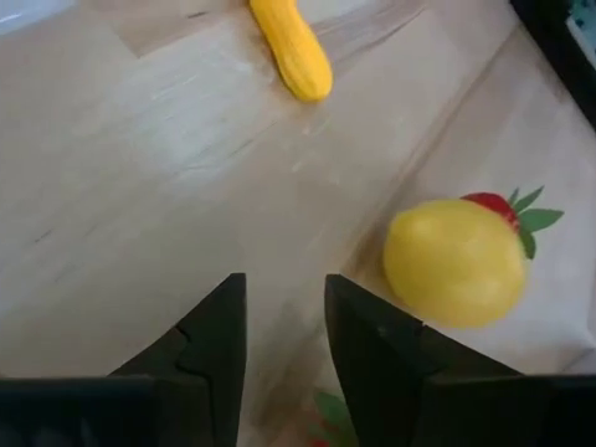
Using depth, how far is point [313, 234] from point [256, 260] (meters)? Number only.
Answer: 0.026
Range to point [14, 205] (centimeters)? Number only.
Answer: 8.9
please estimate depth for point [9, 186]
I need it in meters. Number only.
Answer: 0.089
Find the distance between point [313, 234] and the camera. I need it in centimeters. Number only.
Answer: 14.3
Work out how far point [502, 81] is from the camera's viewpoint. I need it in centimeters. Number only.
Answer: 28.4
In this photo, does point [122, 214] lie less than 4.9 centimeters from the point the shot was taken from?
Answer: No
